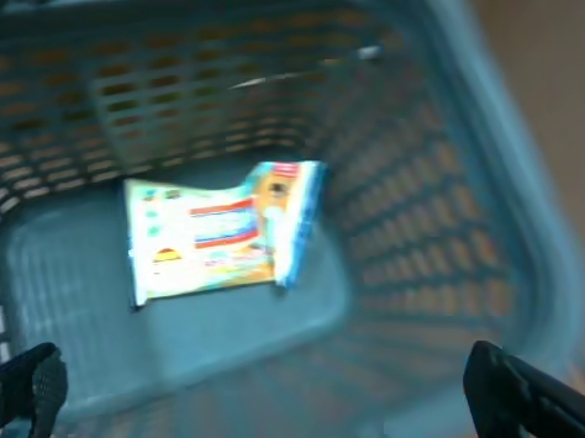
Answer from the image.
The forward distance from the fingertips along the tool axis to the snack packet at column 214, row 238 is 31.7 centimetres.
To face the basket at column 47, row 100 head-on, the hand should translate 15.7 centimetres to the left and 2.5 centimetres up.
Counting only the direction the gripper points, the basket at column 47, row 100 is ahead of the jaw tips by 22.3 centimetres.
Relative to my fingers, the snack packet at column 214, row 238 is on my left.
